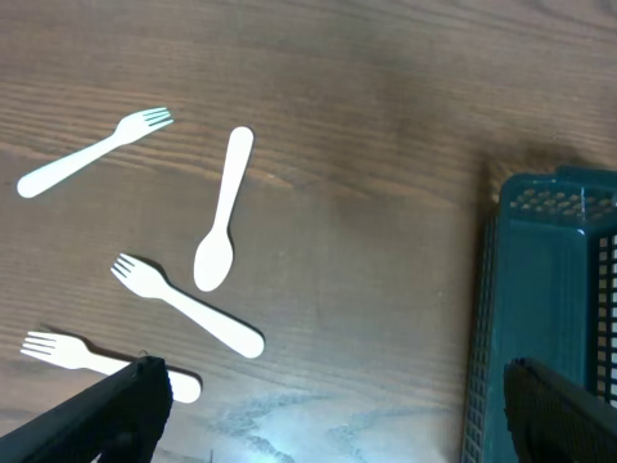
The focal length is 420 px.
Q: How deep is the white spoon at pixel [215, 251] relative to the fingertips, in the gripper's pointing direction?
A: Around 271 mm to go.
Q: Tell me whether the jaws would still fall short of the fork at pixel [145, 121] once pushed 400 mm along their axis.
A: No.
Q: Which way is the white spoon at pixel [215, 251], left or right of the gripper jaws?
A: The white spoon at pixel [215, 251]? left.
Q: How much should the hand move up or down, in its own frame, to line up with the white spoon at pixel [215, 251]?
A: Go 115 mm down.
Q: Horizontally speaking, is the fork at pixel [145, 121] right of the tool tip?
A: No.
